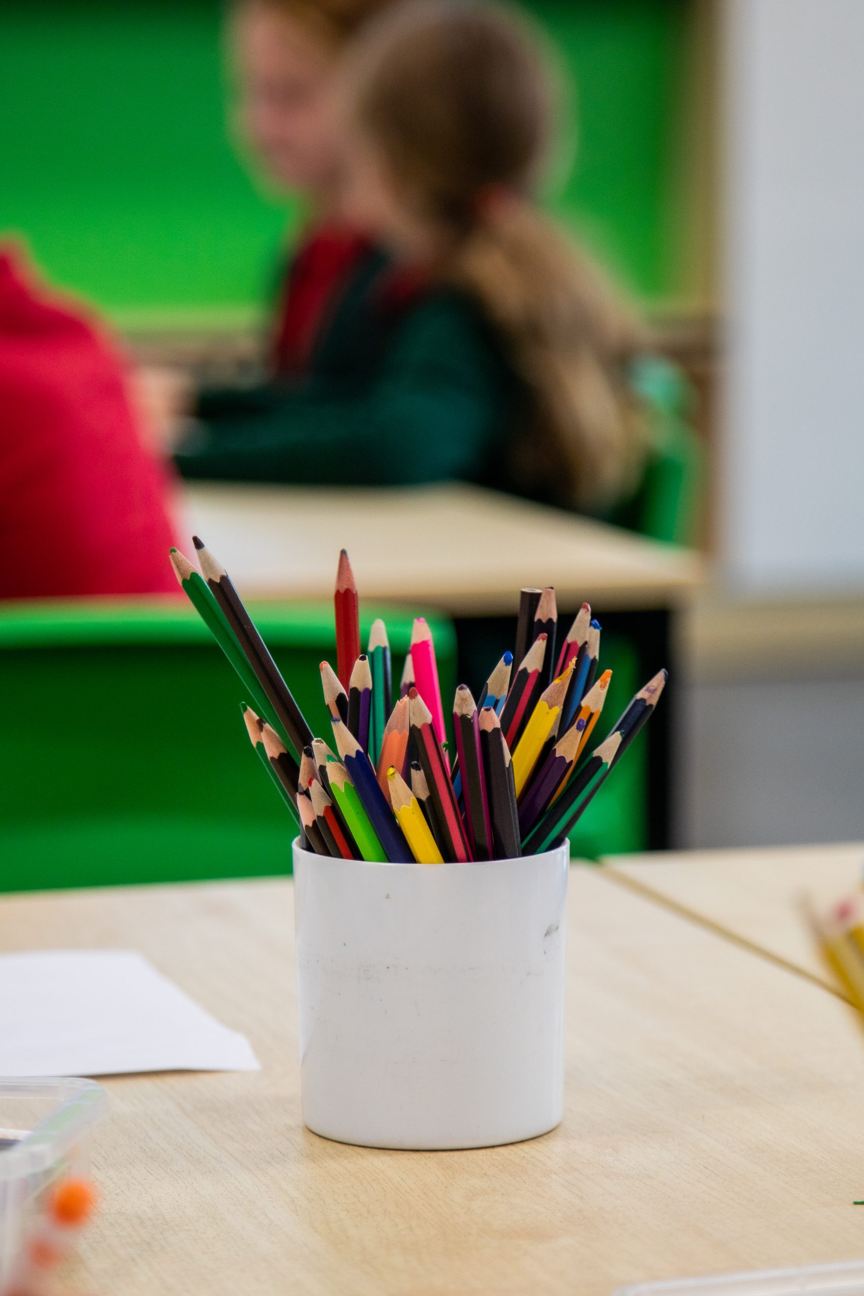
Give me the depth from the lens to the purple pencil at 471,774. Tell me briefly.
That's 90.2 cm.

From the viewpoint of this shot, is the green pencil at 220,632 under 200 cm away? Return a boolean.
True

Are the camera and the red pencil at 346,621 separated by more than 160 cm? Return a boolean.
False

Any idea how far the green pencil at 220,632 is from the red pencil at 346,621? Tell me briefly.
My estimate is 4.9 cm.

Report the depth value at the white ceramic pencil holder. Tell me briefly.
The depth is 92.7 cm.

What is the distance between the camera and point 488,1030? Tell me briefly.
The depth is 93.1 cm.

